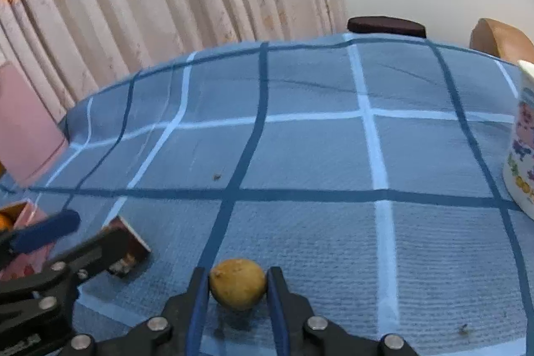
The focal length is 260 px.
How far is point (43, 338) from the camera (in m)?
0.069
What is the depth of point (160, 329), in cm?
7.1
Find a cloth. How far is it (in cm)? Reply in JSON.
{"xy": [346, 163], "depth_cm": 17.3}
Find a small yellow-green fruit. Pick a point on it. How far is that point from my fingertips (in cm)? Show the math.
Where the fingertips would meet: at (237, 281), depth ≈ 12.9 cm
Small yellow-green fruit: at (237, 280), depth ≈ 10.8 cm
Ahead = object depth - fingertip depth = 10.8 - 12.9 = -2.1 cm
Right of the fingertips ≈ 0.0 cm
Down from the fingertips ≈ -0.6 cm
Straight-line distance = √(ahead² + right² + down²) = √((-2.1)² + 0.0² + (-0.6)²) = 2.2 cm
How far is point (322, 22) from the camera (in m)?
1.559
